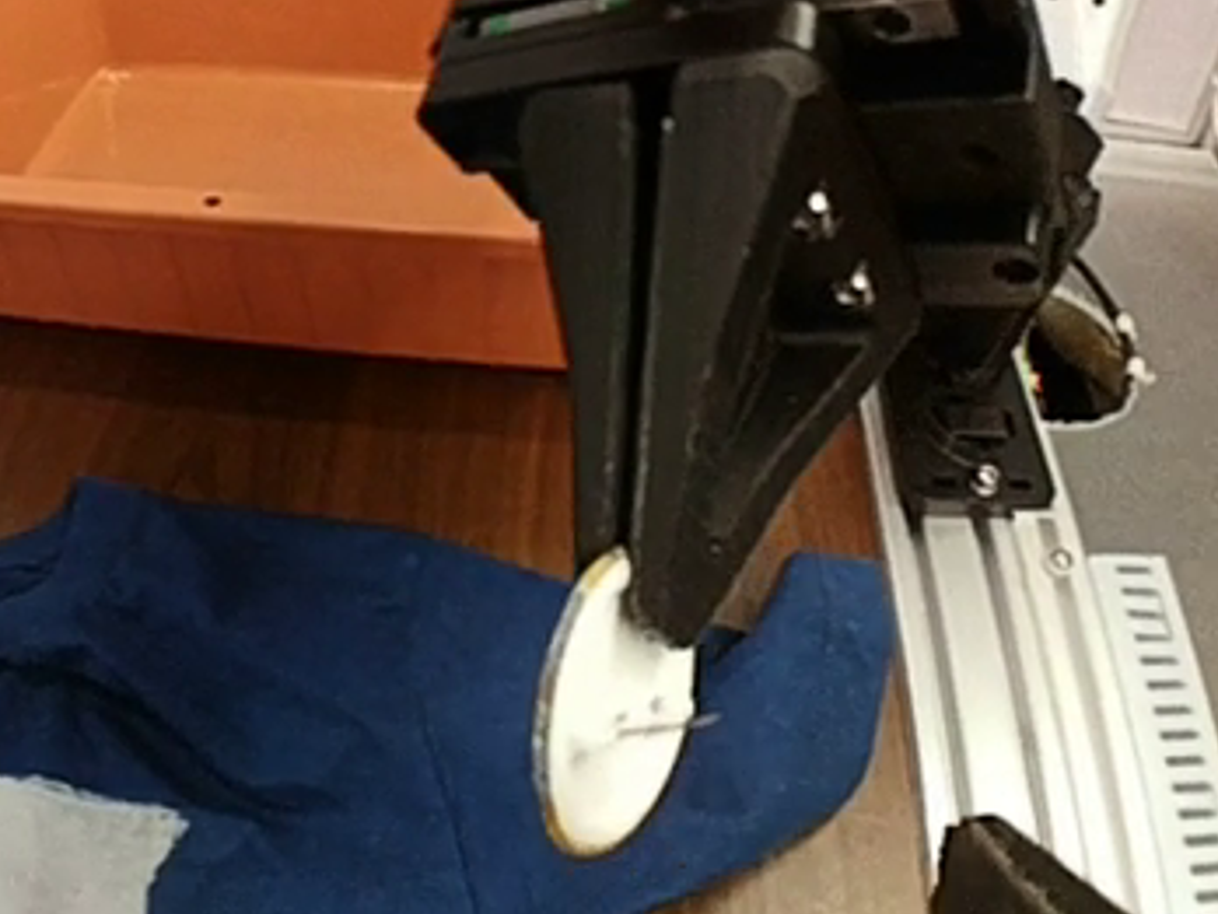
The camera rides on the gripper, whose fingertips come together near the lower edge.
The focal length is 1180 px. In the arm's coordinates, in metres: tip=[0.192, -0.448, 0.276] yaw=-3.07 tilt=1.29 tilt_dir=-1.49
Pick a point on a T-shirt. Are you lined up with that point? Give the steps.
T-shirt: pixel (215, 744)
Where the gripper would land if it went straight down: below the picture
Error right in the picture ≈ -0.080 m
Error up in the picture ≈ 0.138 m
Picture right, in the arm's axes = (cos(yaw), sin(yaw)) = (cos(-3.07), sin(-3.07)) = (-0.997, -0.072)
Picture up, in the arm's axes = (-sin(yaw), cos(yaw)) = (0.072, -0.997)
Move = error right × picture right + error up × picture up = -0.080 × (-0.997, -0.072) + 0.138 × (0.072, -0.997) = (0.090, -0.132) m
Goal = tip + move = (0.192, -0.448) + (0.090, -0.132) = (0.282, -0.580) m
Length of the move = √(0.090² + (-0.132)²) = 0.160 m
Lined up (within 0.02 m)? 0.160 ≥ 0.02, so no
